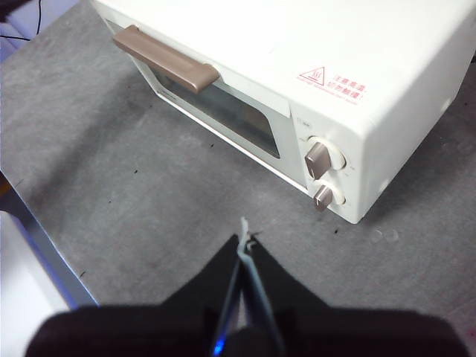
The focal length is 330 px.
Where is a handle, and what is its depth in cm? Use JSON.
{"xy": [194, 74], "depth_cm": 29.5}
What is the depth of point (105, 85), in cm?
62.6
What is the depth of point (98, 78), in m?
0.640
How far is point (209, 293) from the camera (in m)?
0.085
